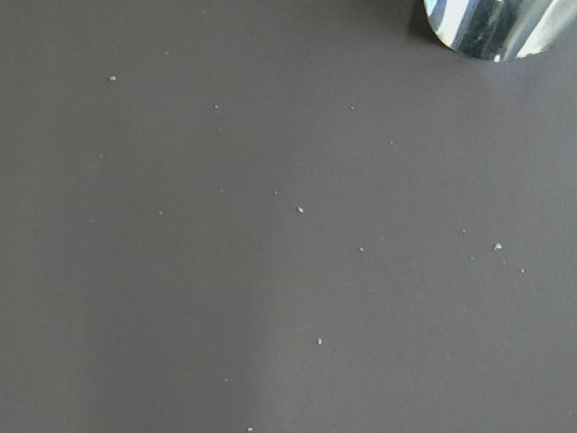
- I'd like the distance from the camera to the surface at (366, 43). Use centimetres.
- 29.4 cm
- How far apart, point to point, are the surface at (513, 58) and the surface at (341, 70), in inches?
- 3.4 in
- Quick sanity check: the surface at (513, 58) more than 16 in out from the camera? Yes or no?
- no
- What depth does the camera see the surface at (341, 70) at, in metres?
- 0.295 m
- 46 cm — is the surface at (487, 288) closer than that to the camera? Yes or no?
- yes
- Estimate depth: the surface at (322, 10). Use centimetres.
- 29.4 cm
